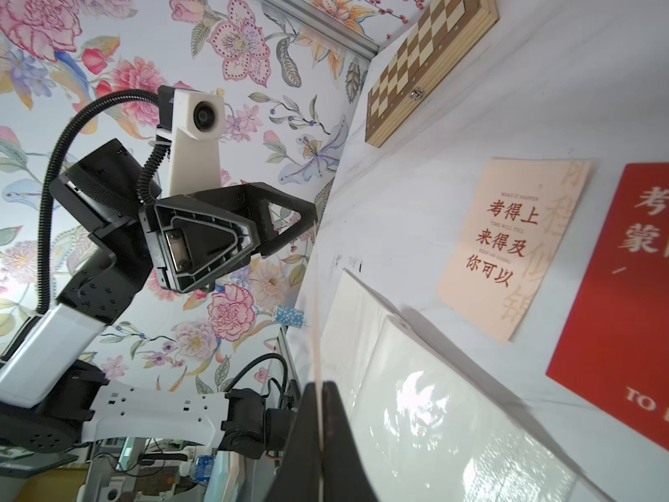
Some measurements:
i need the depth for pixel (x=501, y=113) 11.5 inches.
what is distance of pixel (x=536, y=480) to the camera 7.7 inches.
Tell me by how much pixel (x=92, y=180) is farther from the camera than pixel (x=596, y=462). 1.7 inches.
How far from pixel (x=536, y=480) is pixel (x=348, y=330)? 11.4 inches.
